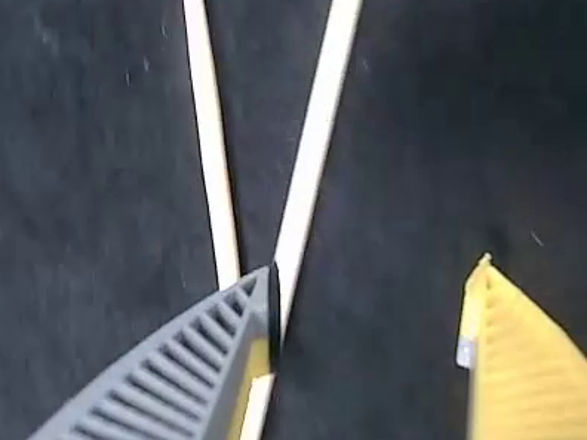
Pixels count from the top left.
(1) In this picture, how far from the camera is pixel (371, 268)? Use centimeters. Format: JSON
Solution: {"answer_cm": 17.2}
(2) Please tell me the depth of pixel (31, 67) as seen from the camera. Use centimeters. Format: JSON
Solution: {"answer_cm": 16.7}
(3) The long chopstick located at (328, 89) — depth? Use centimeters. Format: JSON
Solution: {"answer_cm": 16.0}
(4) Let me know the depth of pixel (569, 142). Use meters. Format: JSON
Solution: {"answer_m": 0.156}
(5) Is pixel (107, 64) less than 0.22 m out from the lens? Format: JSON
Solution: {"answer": true}
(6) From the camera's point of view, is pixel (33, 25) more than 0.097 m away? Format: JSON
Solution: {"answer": true}
